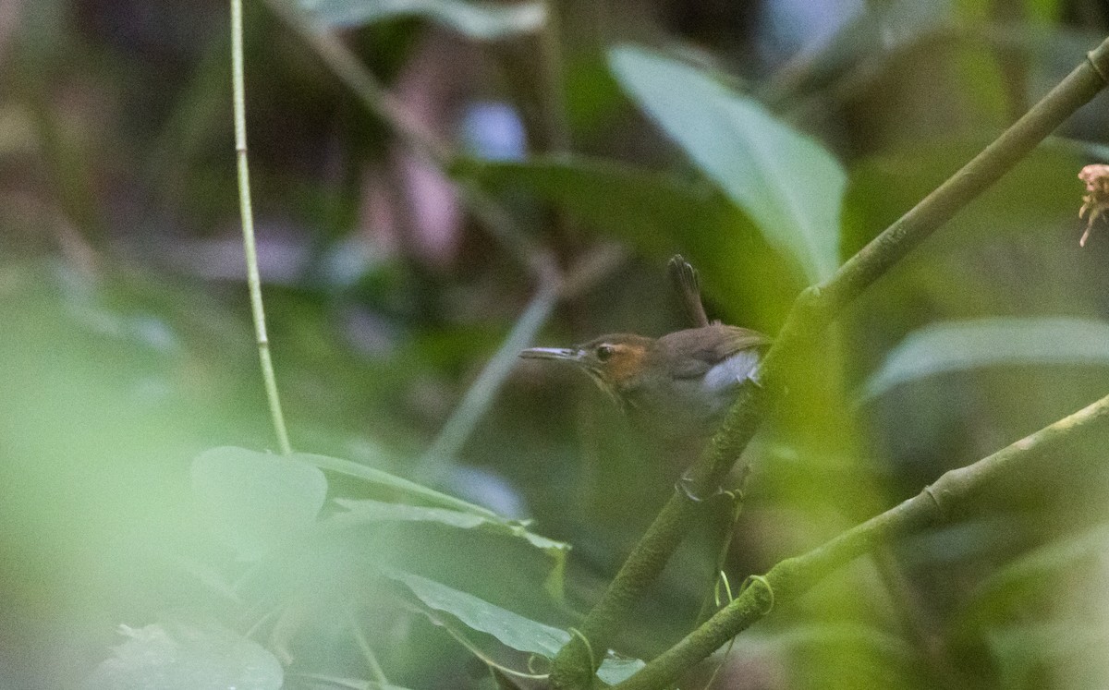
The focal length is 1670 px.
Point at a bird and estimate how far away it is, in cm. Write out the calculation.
Pixel: (671, 366)
Opposite edges: (520, 355), (760, 359)
Size in the image = sqrt((760 - 520)^2 + (359 - 355)^2) = 240 px
Physical size ≈ 9.1 cm
Depth = focal length * physical size / size in the image = 1670 * 9.1 / 240 = 63.3 cm
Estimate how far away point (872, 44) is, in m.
0.968
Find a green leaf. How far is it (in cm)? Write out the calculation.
Pixel: (609, 197)
Opposite edges: (460, 163), (737, 214)
Size in the image = sqrt((737 - 460)^2 + (214 - 163)^2) = 282 px
Physical size ≈ 13.1 cm
Depth = focal length * physical size / size in the image = 1670 * 13.1 / 282 = 77.6 cm
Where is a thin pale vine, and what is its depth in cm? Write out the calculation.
Pixel: (488, 381)
Opposite edges: (423, 475), (556, 282)
Size in the image = sqrt((556 - 423)^2 + (475 - 282)^2) = 234 px
Physical size ≈ 11.9 cm
Depth = focal length * physical size / size in the image = 1670 * 11.9 / 234 = 84.9 cm
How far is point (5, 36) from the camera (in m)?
1.110
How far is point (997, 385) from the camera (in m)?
0.783
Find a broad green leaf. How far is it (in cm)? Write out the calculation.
Pixel: (456, 522)
Opposite edges: (336, 500), (565, 555)
Size in the image = sqrt((565 - 336)^2 + (555 - 500)^2) = 236 px
Physical size ≈ 6.8 cm
Depth = focal length * physical size / size in the image = 1670 * 6.8 / 236 = 48.1 cm
